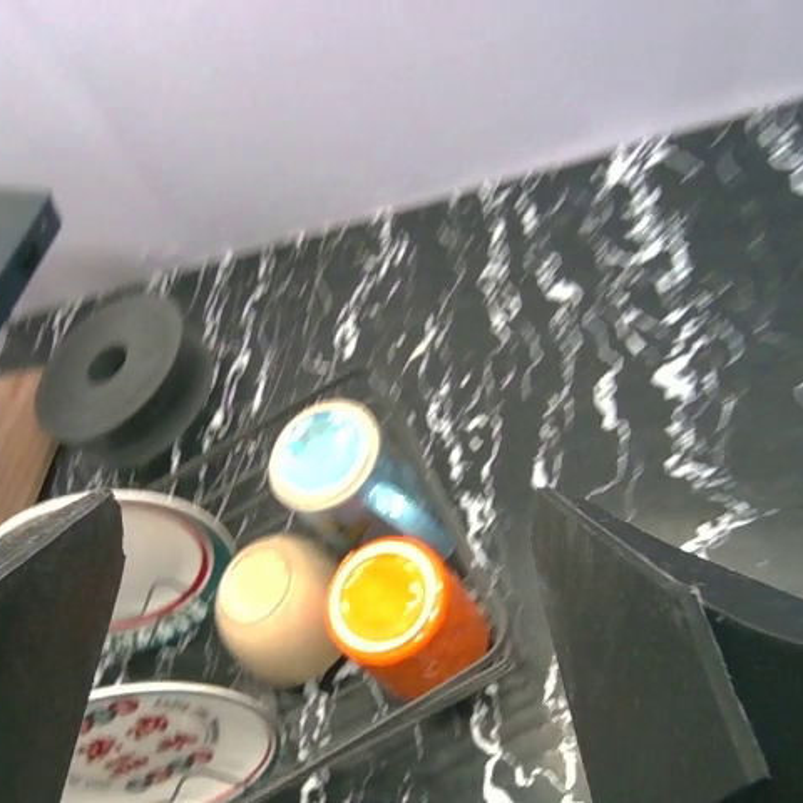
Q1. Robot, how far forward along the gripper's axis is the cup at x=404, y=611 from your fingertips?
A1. roughly 0.106 m

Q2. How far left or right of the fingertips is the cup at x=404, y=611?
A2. right: 0.050 m

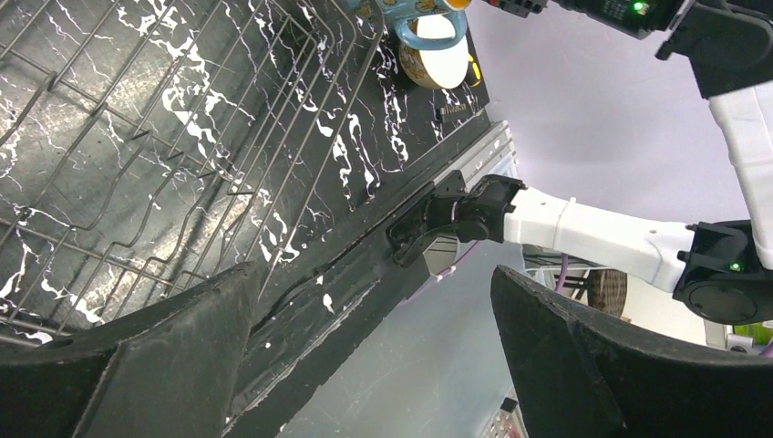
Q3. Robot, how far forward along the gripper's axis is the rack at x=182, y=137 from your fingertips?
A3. roughly 0.219 m

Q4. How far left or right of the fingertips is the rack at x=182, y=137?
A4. left: 0.185 m

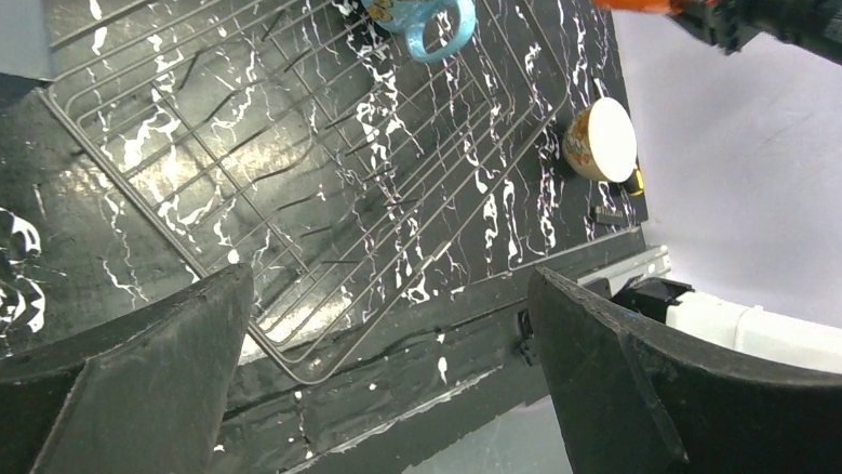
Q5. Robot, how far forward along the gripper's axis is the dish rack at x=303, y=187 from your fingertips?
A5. roughly 0.218 m

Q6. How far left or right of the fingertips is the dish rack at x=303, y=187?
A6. left: 0.084 m

